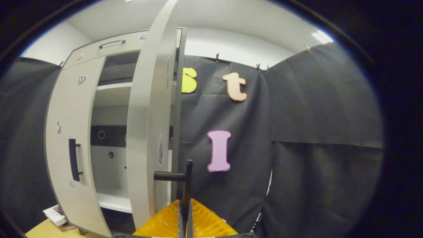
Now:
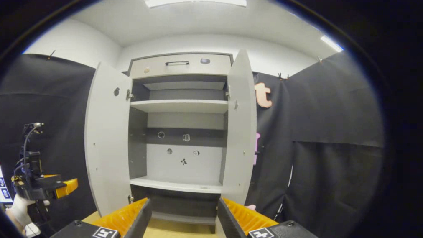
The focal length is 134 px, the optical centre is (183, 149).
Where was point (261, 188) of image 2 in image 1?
[235, 195]
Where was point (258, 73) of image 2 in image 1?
[232, 63]
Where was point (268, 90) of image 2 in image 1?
[242, 81]
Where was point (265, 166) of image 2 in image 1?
[238, 171]
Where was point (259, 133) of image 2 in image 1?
[230, 132]
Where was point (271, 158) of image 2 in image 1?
[244, 162]
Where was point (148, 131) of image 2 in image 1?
hidden
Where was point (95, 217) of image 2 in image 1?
[43, 227]
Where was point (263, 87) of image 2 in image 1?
[236, 78]
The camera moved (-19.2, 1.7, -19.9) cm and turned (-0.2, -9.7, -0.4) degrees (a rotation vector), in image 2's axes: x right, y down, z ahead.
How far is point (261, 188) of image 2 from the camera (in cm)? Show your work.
Match in image 1: (235, 195)
Lens distortion: too large to triangulate
Depth by eye ≈ 108.8 cm
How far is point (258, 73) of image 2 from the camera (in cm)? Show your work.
Match in image 1: (232, 63)
Lens distortion: too large to triangulate
Depth by eye ≈ 99.4 cm
